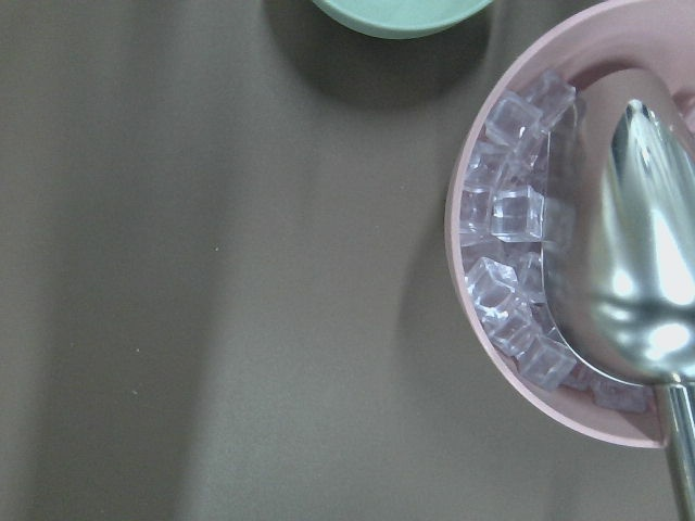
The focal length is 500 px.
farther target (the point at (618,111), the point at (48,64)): The point at (48,64).
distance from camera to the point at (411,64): 308 millimetres.
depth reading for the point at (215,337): 305 millimetres.
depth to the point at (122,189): 296 millimetres.
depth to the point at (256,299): 306 millimetres.
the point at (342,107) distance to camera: 306 millimetres.
